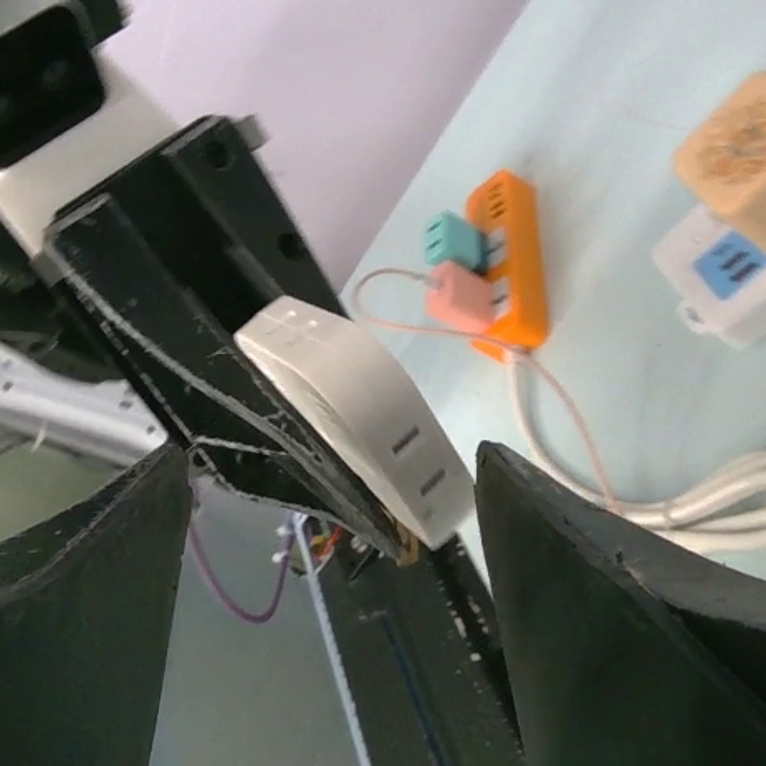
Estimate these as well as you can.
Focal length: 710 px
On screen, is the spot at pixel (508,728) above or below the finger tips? In the image, the spot at pixel (508,728) is below the finger tips.
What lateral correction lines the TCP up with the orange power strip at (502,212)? 5.1 in right, more or less.
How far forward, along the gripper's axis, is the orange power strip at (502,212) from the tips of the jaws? Approx. 14.4 in.
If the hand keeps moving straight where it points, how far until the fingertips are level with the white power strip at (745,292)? Something like 6.8 in.
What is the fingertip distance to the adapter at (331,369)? The adapter at (331,369) is 0.7 in away.
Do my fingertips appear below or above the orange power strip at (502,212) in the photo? The fingertips appear below the orange power strip at (502,212) in the photo.
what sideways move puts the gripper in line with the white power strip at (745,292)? 8.0 in right or so.
